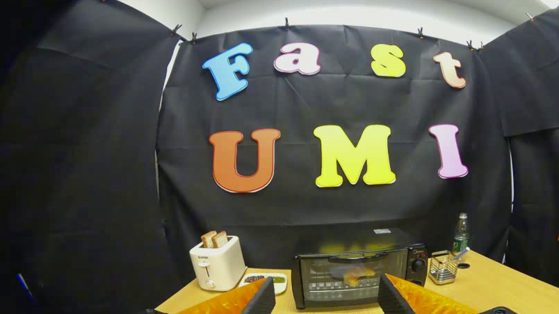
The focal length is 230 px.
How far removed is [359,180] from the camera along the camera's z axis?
33.78 inches

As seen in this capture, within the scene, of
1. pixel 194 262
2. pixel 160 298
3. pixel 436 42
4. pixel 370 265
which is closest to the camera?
pixel 370 265

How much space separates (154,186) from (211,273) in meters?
0.50

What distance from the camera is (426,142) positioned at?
805mm

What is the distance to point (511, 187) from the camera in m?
0.62

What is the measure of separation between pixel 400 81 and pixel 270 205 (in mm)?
890

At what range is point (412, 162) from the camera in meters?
0.81

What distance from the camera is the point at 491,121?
0.70m

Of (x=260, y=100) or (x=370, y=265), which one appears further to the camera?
(x=260, y=100)

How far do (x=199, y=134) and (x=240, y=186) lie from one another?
1.045ft

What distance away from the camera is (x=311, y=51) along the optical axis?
1000 millimetres

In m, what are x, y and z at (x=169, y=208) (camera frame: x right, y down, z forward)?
(-0.495, 0.228, 0.867)

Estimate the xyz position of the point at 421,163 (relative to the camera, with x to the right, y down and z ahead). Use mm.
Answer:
(590, 17, 794)

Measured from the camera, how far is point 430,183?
763mm

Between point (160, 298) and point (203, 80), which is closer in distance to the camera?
point (160, 298)

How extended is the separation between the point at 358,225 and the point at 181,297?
0.73 metres

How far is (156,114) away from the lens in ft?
2.85
